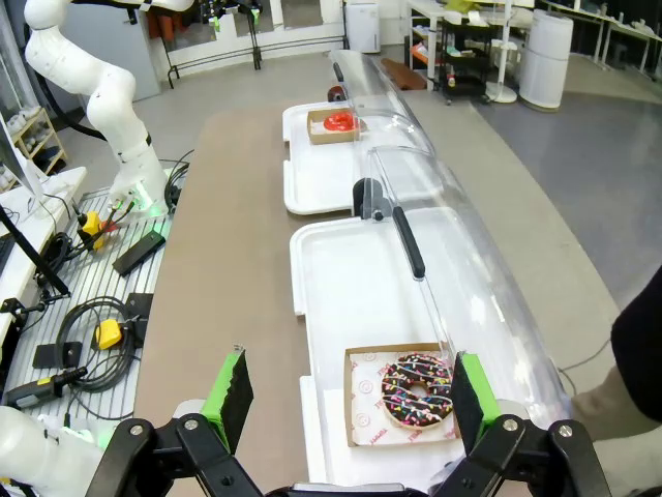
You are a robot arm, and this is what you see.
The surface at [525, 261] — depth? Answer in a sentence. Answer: In camera coordinates, the surface at [525, 261] has a depth of 1.70 meters.
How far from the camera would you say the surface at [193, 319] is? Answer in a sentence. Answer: The z-distance from the camera to the surface at [193, 319] is 0.57 meters.
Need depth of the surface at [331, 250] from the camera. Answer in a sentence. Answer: The range from the camera to the surface at [331, 250] is 0.63 meters.
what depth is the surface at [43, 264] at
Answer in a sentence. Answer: The distance between the lens and the surface at [43, 264] is 0.63 meters.
